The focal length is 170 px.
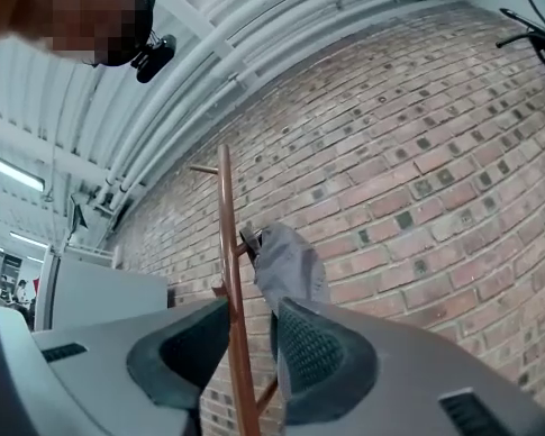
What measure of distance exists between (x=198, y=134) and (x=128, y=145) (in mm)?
580

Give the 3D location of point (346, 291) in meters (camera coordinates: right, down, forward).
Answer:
(0.190, 0.185, 0.404)

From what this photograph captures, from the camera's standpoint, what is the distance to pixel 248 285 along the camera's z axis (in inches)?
21.58

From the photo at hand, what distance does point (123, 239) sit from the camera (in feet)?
5.23

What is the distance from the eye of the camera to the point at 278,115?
772 millimetres

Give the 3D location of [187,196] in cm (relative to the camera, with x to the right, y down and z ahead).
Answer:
(-53.7, -13.8, 97.9)

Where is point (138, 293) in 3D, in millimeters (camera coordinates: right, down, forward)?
(-555, 333, 556)

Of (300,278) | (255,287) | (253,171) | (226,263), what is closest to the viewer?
(300,278)

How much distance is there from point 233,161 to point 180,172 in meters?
0.62

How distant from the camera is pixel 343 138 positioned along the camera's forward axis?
0.55m

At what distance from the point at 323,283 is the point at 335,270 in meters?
0.22

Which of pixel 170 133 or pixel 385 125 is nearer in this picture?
pixel 385 125

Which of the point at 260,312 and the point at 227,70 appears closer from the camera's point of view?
the point at 260,312

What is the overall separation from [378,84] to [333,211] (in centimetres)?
57.3

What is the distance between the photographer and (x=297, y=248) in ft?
0.79

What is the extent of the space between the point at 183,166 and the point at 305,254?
4.138 feet

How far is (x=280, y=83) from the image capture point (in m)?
0.87

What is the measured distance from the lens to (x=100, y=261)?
4.278 ft

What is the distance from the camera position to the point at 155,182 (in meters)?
1.45

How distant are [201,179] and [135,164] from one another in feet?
2.67

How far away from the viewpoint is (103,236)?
1979mm

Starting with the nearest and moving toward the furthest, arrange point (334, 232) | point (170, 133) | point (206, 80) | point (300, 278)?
point (300, 278)
point (334, 232)
point (206, 80)
point (170, 133)

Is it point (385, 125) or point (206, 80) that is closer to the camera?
point (385, 125)
